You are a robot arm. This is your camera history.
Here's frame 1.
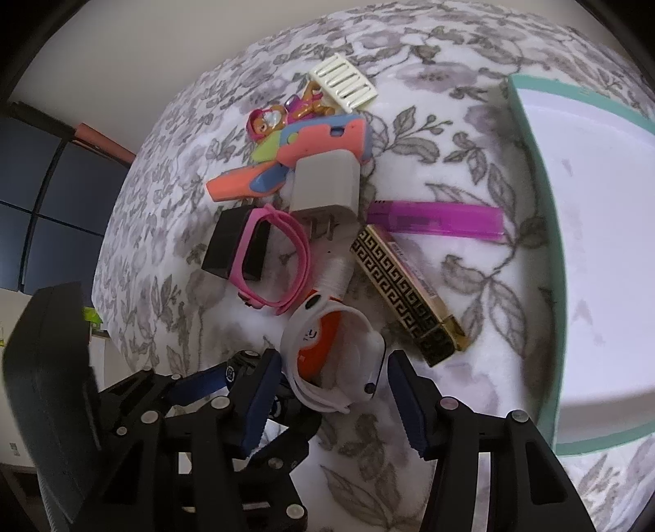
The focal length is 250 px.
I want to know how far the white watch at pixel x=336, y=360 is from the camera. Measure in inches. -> 5.6
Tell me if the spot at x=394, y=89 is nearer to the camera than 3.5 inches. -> no
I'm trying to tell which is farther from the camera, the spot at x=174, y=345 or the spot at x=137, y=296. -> spot at x=137, y=296
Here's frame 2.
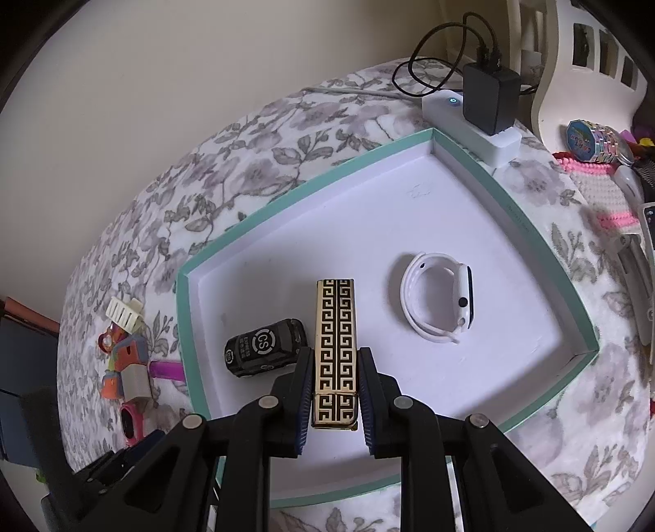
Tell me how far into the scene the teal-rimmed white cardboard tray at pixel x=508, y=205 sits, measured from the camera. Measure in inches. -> 5.9
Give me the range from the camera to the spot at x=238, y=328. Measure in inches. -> 8.4
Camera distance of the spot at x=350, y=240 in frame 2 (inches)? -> 8.1
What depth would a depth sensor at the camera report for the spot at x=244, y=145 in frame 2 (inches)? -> 12.7
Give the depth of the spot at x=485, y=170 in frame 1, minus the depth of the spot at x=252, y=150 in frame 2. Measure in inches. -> -7.2
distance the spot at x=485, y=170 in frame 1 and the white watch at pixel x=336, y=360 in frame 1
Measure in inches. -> 6.0
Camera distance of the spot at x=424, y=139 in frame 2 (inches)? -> 7.7
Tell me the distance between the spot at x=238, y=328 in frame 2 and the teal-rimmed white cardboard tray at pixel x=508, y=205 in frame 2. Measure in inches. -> 9.8
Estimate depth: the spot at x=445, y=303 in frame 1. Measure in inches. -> 5.0
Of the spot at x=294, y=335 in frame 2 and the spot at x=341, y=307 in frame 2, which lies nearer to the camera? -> spot at x=341, y=307 in frame 2
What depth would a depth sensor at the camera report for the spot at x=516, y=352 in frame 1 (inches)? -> 4.1
